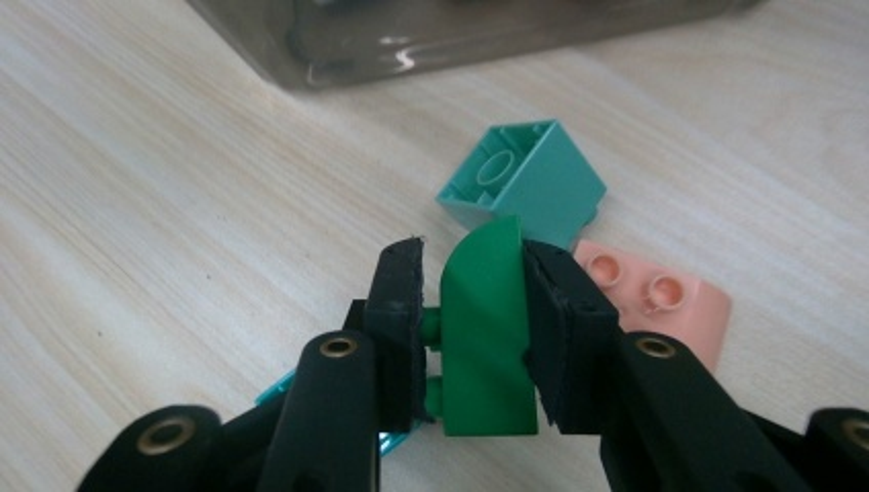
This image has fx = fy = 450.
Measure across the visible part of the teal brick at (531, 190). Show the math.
True size ~ 4.2 cm
Endpoints: (476, 147), (581, 229)
Size in pixels = sqrt((581 - 476)**2 + (229 - 147)**2) = 133 px
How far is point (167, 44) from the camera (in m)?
0.18
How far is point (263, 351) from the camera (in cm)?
14.4
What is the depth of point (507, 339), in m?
0.09
